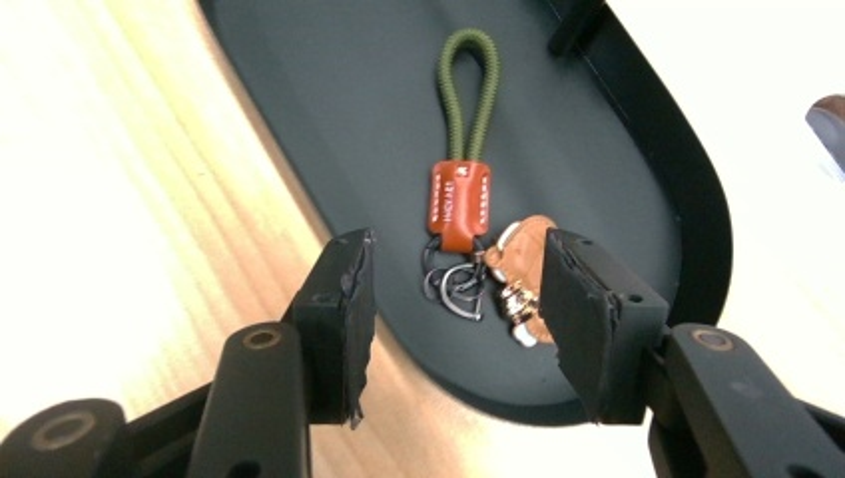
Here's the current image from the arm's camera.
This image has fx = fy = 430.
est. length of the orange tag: 0.04 metres
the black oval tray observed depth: 0.21 metres
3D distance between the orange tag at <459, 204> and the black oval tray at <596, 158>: 0.08 metres
